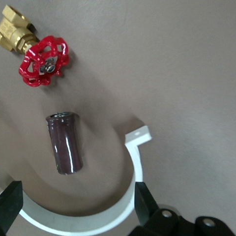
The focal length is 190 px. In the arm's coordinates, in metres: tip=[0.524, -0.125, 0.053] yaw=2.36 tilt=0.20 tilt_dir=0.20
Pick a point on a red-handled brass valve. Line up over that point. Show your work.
Red-handled brass valve: at (32, 54)
Going straight down, the gripper lands at: (87, 160)
Gap right in the image ≈ -0.036 m
Gap up in the image ≈ 0.115 m
Image right, in the arm's axes = (cos(yaw), sin(yaw)) = (cos(2.36), sin(2.36)) = (-0.710, 0.704)
Image up, in the arm's axes = (-sin(yaw), cos(yaw)) = (-0.704, -0.710)
Move = gap right × image right + gap up × image up = -0.036 × (-0.710, 0.704) + 0.115 × (-0.704, -0.710) = (-0.055, -0.107) m
New position = tip + move = (0.524, -0.125) + (-0.055, -0.107) = (0.469, -0.232) m
Length of the move = √((-0.055)² + (-0.107)²) = 0.120 m
Lined up before the move (within 0.02 m)? 0.120 ≥ 0.02, so no
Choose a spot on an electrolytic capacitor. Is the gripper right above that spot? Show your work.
Electrolytic capacitor: at (64, 143)
Going straight down, the gripper lands at: (87, 160)
Gap right in the image ≈ -0.020 m
Gap up in the image ≈ 0.031 m
Image right, in the arm's axes = (cos(yaw), sin(yaw)) = (cos(2.36), sin(2.36)) = (-0.710, 0.704)
Image up, in the arm's axes = (-sin(yaw), cos(yaw)) = (-0.704, -0.710)
Move = gap right × image right + gap up × image up = -0.020 × (-0.710, 0.704) + 0.031 × (-0.704, -0.710) = (-0.008, -0.036) m
New position = tip + move = (0.524, -0.125) + (-0.008, -0.036) = (0.516, -0.161) m
Length of the move = √((-0.008)² + (-0.036)²) = 0.037 m
Lined up (within 0.02 m)? 0.037 ≥ 0.02, so no
